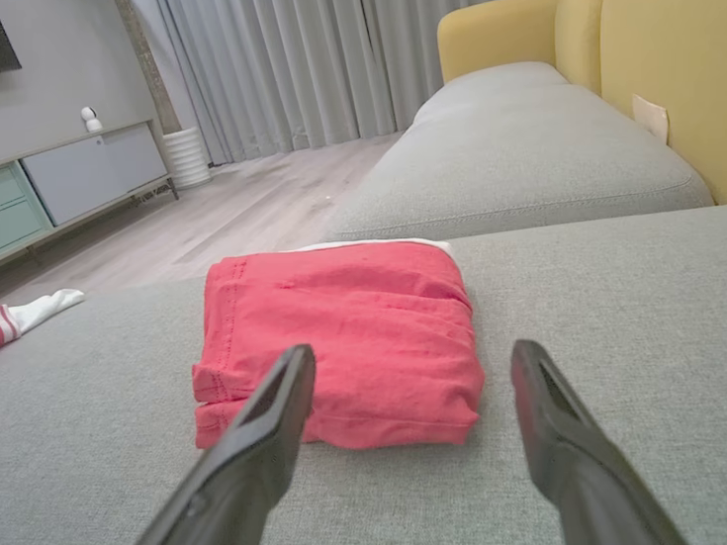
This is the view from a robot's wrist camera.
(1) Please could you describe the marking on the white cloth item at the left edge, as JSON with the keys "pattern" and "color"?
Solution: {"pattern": "stripes", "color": "red"}
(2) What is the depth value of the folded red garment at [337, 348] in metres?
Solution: Roughly 0.24 m
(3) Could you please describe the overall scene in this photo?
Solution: The photo shows a living room seen from low over a grey upholstered surface, with two dark gripper fingers reaching in from the bottom edge. A red garment lies in front of the gripper, and a white cloth item with red stripes is at the left edge. Behind are a sofa with grey cushions and a yellow back, a low cabinet, a pale wood-look floor and grey curtains.
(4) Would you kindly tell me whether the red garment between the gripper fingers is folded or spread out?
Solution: The red garment is folded.
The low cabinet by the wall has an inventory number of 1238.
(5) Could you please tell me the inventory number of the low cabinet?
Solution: It is 1238.
